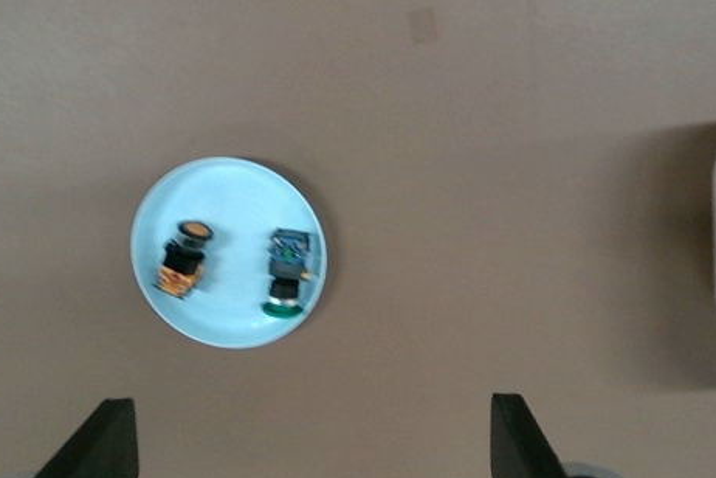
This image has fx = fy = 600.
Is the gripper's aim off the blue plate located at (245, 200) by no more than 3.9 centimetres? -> no
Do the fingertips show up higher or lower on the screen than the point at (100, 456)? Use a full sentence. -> The fingertips are higher in the shot.
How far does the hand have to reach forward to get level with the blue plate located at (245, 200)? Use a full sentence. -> Counting only the direction the gripper points, the blue plate located at (245, 200) is ahead of the jaw tips by 41 centimetres.
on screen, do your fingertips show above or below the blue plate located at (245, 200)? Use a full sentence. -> In the camera image, the fingertips are below the blue plate located at (245, 200).
